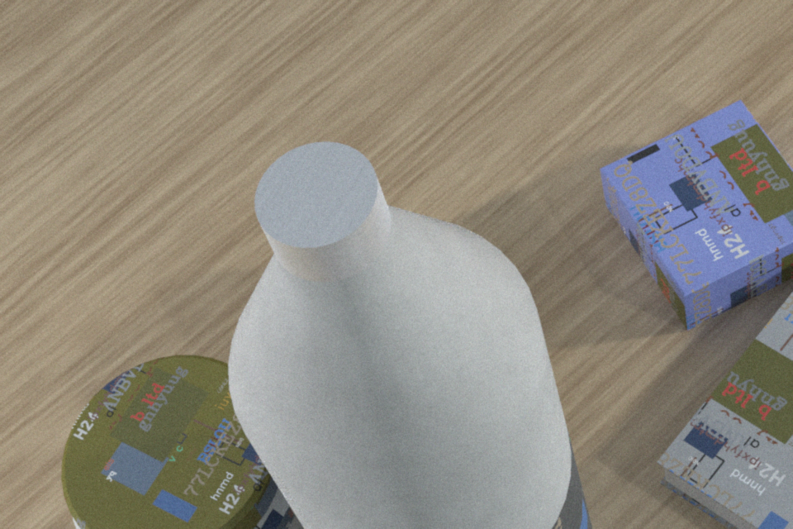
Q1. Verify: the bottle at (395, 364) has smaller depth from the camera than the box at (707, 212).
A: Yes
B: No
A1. A

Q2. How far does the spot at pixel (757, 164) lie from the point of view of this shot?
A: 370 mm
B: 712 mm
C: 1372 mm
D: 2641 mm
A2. B

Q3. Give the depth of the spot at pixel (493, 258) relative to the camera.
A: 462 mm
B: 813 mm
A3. A

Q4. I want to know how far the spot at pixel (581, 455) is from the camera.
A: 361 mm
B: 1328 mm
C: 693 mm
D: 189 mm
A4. C

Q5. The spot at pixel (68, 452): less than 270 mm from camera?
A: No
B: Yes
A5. A

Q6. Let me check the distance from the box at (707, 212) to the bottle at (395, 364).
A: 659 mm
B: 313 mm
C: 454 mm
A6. B

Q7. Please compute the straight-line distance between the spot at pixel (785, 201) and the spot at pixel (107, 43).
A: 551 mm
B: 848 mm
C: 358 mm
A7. C

